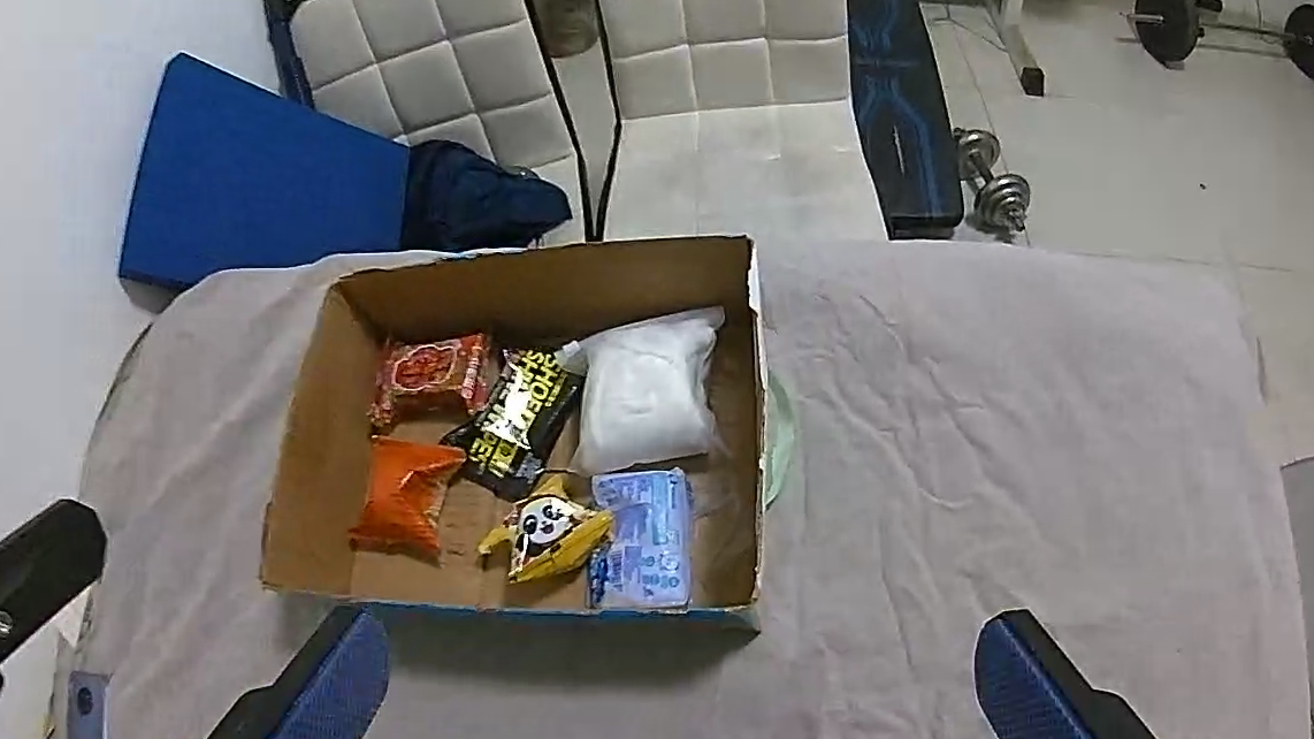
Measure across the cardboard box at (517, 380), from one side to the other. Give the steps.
Physical span ≈ 25.8 cm
Edges: (509, 612), (522, 253)
Span in pixels = √((522 - 509)² + (612 - 253)²) = 359 px
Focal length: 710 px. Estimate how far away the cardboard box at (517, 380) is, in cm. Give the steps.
Distance from the camera = focal length × physical span / span in pixels = 710 × 25.8 / 359 = 51.0 cm
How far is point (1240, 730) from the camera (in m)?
0.354
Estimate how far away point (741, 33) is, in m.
0.998
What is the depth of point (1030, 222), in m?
1.442
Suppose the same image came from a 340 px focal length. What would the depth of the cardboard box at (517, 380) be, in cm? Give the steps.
Distance from the camera = focal length × physical span / span in pixels = 340 × 25.8 / 359 = 24.4 cm
